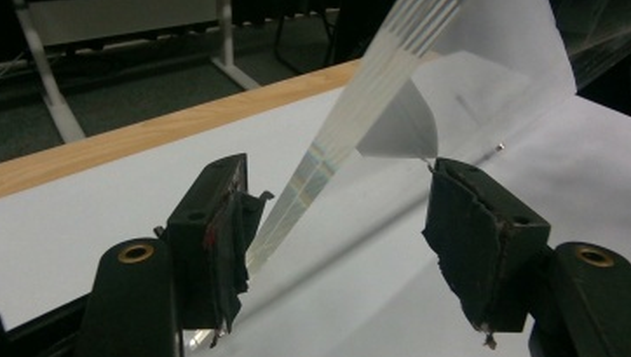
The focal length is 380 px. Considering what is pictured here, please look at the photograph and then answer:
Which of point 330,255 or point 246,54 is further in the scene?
point 246,54

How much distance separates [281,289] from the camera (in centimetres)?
23.8

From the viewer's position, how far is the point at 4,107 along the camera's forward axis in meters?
1.512

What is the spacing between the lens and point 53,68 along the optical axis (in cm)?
172.8

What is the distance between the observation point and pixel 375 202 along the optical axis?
1.007 ft

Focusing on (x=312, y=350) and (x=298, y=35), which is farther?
(x=298, y=35)

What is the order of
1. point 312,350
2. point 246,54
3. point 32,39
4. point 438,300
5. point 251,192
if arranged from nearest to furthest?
point 312,350
point 438,300
point 251,192
point 32,39
point 246,54

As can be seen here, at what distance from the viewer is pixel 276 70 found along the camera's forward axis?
1.986 metres

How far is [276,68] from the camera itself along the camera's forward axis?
1999 mm

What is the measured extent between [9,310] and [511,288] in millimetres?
257

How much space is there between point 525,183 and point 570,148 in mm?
102

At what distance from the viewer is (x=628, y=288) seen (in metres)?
0.062

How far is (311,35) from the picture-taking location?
2435 mm

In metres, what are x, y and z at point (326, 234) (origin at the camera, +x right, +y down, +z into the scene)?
(0.008, 0.041, 0.278)

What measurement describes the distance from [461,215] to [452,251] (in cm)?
1.0

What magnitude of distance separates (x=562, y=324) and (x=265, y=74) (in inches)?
77.75

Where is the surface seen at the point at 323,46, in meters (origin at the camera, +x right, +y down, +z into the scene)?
(0.047, -0.811, 2.308)
